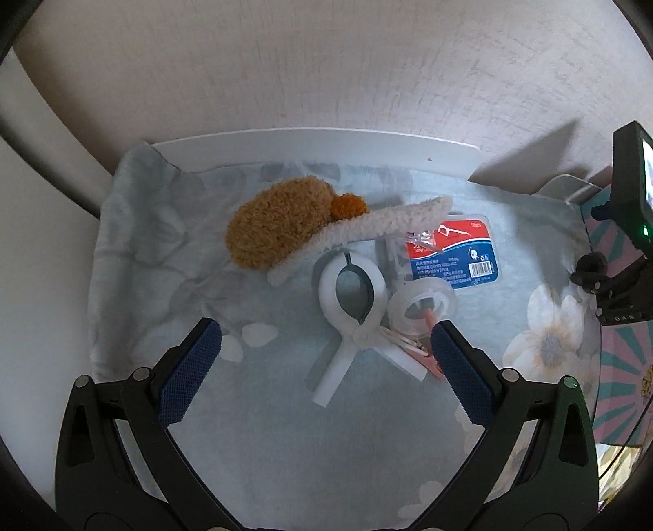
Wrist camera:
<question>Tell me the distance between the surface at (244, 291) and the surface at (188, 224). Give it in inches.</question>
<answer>About 2.8 in.</answer>
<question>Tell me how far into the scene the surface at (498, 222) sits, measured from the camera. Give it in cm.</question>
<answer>About 18.0 cm.</answer>
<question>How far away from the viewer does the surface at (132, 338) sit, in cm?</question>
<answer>About 14.2 cm.</answer>
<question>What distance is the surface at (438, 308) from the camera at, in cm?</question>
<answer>About 15.2 cm.</answer>
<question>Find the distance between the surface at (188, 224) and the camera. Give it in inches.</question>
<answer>About 6.8 in.</answer>
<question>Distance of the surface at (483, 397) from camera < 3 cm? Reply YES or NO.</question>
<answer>NO.</answer>
